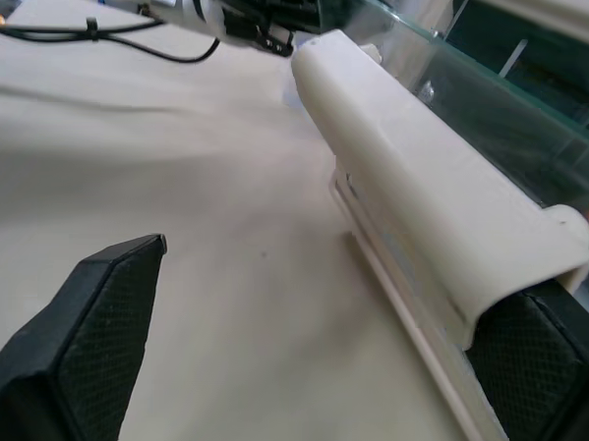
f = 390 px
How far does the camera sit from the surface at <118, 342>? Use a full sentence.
From the look of it, the surface at <118, 342> is 0.071 meters from the camera.
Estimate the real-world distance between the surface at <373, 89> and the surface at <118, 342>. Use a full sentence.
The Euclidean distance from the surface at <373, 89> to the surface at <118, 342> measures 0.093 meters.
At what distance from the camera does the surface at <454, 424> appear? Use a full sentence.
The distance between the camera and the surface at <454, 424> comes out to 0.205 meters.
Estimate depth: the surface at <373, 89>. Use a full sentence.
Looking through the camera, the surface at <373, 89> is about 0.113 meters away.
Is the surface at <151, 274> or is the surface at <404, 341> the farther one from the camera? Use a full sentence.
From the camera's viewpoint, the farther of the surface at <151, 274> and the surface at <404, 341> is the surface at <404, 341>.
